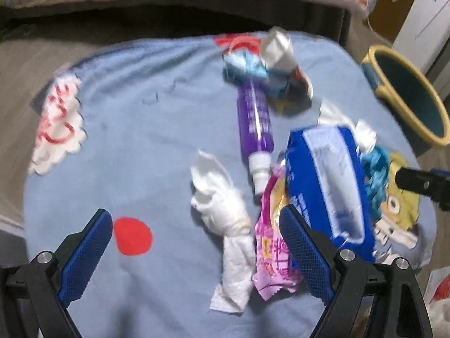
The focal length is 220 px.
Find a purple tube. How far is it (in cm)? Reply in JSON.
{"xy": [255, 133], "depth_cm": 21.0}
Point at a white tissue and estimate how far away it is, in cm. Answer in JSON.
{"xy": [219, 203], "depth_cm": 17.1}
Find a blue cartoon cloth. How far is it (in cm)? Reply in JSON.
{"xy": [127, 121], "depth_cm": 24.1}
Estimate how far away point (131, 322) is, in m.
0.14
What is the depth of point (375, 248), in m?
0.17
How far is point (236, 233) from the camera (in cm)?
15.6
